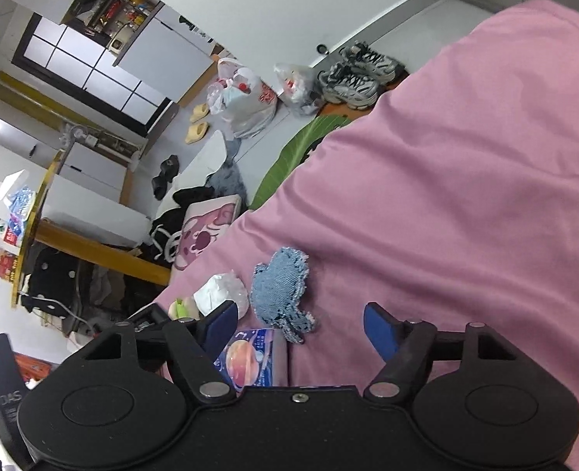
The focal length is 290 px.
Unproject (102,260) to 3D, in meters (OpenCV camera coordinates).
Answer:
(-0.654, 0.084, 0.858)

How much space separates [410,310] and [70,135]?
300.0cm

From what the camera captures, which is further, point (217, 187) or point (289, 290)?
point (217, 187)

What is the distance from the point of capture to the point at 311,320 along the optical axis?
17.5 centimetres

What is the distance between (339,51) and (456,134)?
932 mm

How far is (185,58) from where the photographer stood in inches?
69.21

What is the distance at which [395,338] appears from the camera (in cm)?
9.2

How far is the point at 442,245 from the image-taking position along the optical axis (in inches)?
5.43

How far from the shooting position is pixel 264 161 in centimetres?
107.8

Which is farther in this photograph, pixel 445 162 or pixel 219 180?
pixel 219 180

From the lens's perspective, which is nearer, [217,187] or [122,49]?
[217,187]

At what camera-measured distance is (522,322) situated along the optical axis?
97mm

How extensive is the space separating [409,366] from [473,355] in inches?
0.76

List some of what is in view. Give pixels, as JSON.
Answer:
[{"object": "paper ball", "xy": [224, 293]}]

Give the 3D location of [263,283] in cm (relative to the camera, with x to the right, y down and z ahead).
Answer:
(-1.9, 3.5, 21.2)

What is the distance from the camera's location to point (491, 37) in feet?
0.469

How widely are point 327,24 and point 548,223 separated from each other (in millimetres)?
1102

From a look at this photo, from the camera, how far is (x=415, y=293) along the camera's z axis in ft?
0.466
